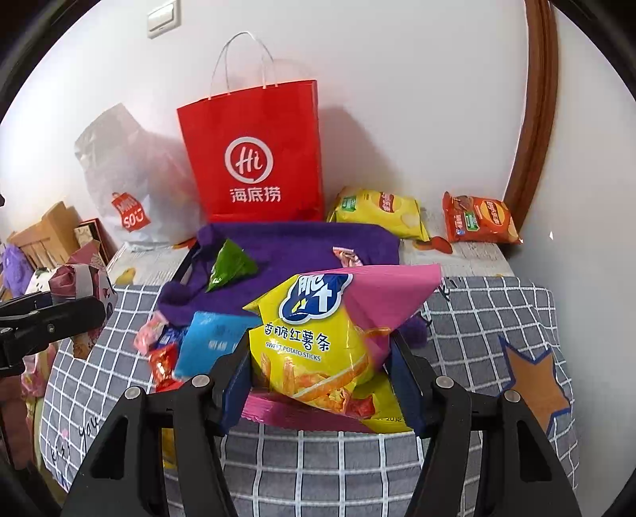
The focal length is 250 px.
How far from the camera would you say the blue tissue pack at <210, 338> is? I'd say 23.4 centimeters.
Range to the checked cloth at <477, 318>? The camera is 30.3 centimeters from the checked cloth at <477, 318>.
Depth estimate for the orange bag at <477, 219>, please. 41.9 centimeters or so.
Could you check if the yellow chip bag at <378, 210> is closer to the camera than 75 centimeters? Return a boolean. True
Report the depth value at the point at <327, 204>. About 52.0 centimeters.
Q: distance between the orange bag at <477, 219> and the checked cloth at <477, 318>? Around 22.7 centimeters, point to point.
